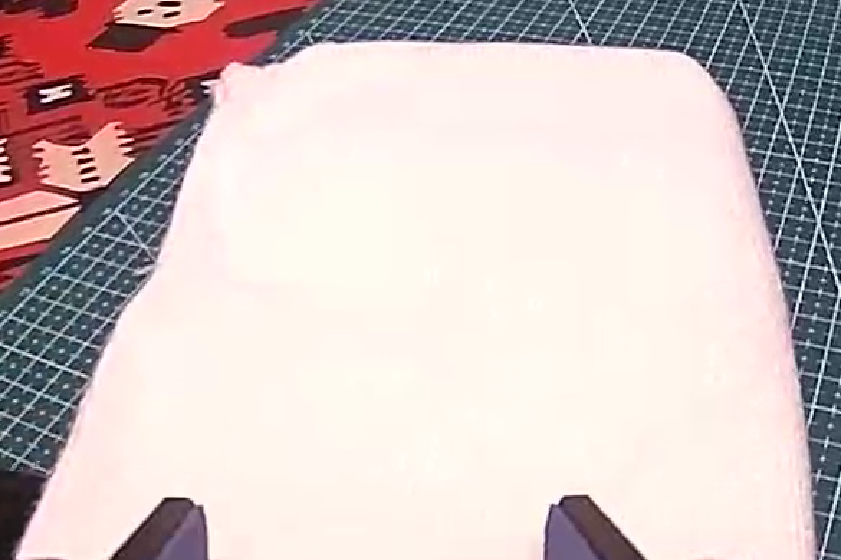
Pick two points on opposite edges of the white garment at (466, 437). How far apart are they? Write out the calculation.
Physical size ~ 12.6 cm
Edge pixels: (68, 441), (804, 434)
Size in the image = sqrt((804 - 68)**2 + (441 - 434)**2) = 736 px
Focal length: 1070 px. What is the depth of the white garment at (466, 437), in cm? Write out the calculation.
Distance from the camera = focal length * physical size / size in the image = 1070 * 12.6 / 736 = 18.3 cm
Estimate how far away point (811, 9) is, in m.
0.374
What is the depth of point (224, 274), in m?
0.207
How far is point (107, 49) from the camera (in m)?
0.420
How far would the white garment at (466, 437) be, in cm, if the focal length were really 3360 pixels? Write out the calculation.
Distance from the camera = focal length * physical size / size in the image = 3360 * 12.6 / 736 = 57.5 cm
